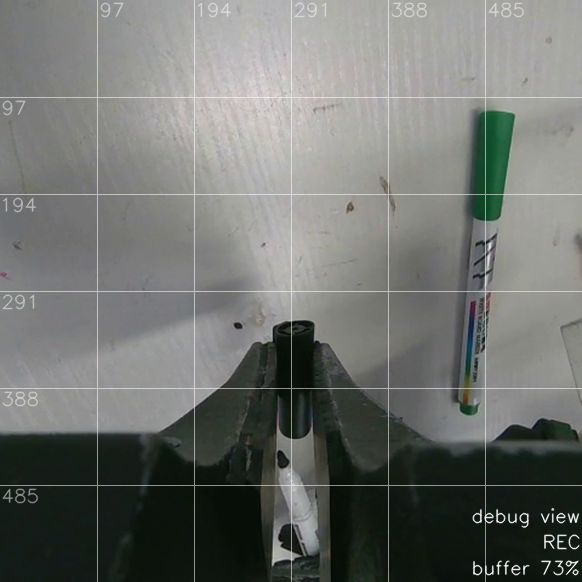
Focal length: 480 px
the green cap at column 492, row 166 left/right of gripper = Right.
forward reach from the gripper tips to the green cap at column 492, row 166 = 7 centimetres.
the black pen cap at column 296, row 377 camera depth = 14 centimetres.
